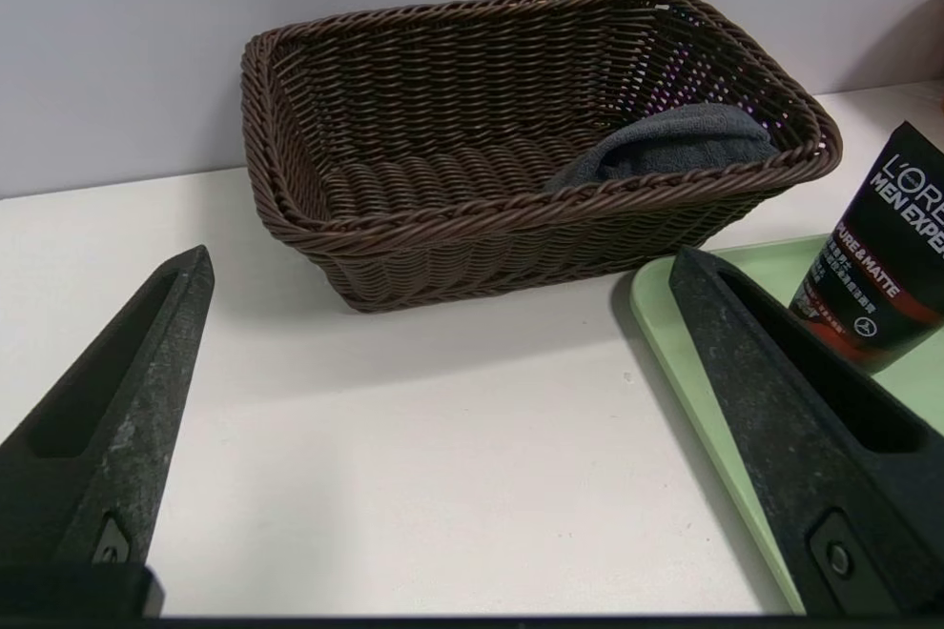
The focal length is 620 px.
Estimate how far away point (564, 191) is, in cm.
28.2
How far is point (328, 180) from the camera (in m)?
0.434
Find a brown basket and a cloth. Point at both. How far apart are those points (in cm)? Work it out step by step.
Brown basket: at (450, 229), depth ≈ 27.2 cm
Cloth: at (668, 142), depth ≈ 32.8 cm
Offset in the image plane ≈ 13.3 cm
Depth offset = 32.8 - 27.2 = 5.6 cm
Total distance = sqrt(offset in the image plane^2 + depth offset^2) = sqrt(13.3^2 + 5.6^2) = 14.4 cm
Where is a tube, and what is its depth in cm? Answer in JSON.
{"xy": [896, 249], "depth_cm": 25.8}
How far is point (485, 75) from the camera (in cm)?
42.4
